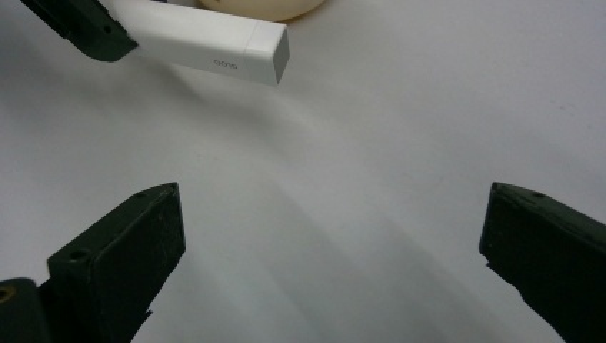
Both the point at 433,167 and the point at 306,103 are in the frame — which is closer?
the point at 433,167

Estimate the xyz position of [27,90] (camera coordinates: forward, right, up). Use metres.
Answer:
(0.176, -0.157, 0.046)

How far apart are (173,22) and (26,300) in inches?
4.31

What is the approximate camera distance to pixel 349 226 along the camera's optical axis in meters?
0.132

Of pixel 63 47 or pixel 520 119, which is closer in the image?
pixel 520 119

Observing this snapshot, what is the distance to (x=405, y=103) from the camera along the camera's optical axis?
162 mm

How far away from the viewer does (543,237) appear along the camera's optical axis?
0.067 metres

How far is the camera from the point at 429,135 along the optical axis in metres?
0.153

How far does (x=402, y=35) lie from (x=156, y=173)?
15.9cm

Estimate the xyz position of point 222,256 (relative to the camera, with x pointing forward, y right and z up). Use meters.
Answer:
(0.128, -0.033, -0.035)

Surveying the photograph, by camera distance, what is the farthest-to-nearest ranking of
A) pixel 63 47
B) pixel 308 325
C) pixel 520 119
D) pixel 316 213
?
pixel 63 47 > pixel 520 119 > pixel 316 213 > pixel 308 325

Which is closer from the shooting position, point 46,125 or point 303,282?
point 303,282

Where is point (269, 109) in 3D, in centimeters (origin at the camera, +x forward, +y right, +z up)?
(16.3, -1.7, 3.2)

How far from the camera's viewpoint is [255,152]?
0.496ft

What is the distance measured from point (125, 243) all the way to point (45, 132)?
145 millimetres

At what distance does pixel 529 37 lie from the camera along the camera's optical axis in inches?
7.19

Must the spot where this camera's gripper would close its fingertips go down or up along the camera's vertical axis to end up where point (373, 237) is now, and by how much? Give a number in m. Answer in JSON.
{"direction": "down", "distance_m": 0.021}

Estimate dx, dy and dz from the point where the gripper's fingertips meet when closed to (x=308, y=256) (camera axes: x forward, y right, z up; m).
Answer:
(0.014, -0.007, -0.028)

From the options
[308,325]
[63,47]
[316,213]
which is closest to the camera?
[308,325]

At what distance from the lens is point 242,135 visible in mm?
156

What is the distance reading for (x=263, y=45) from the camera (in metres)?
0.118

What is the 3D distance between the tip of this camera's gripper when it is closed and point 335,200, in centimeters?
2.7

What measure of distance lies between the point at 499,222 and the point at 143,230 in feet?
0.280

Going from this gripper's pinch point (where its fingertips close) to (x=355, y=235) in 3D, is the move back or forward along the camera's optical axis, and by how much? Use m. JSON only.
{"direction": "forward", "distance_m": 0.018}

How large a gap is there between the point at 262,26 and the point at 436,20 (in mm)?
128

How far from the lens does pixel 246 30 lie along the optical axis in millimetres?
121

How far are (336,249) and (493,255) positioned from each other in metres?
0.060
